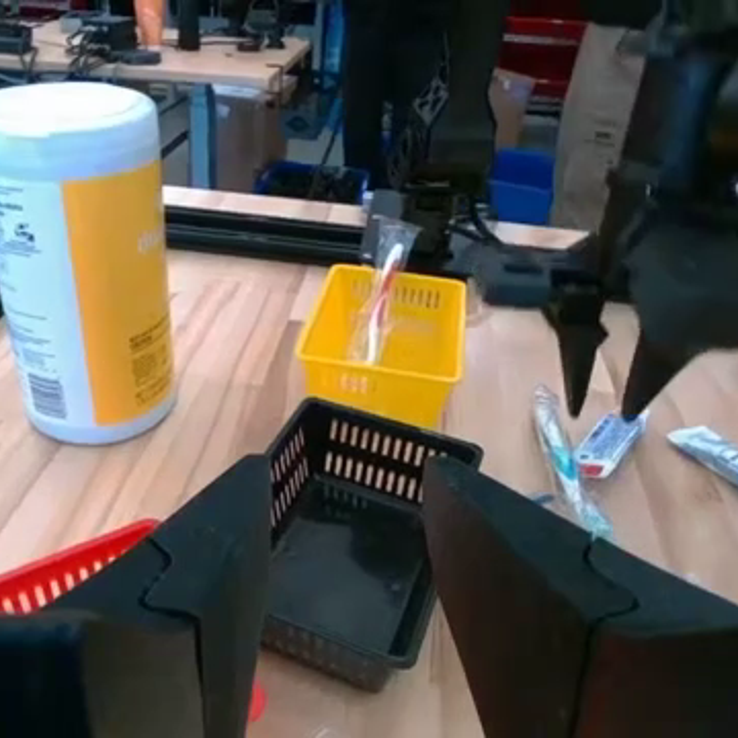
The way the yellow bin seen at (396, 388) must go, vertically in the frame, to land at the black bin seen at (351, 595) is down.
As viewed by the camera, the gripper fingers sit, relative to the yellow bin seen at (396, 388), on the left.
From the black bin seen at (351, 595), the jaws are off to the left as seen in the photo.
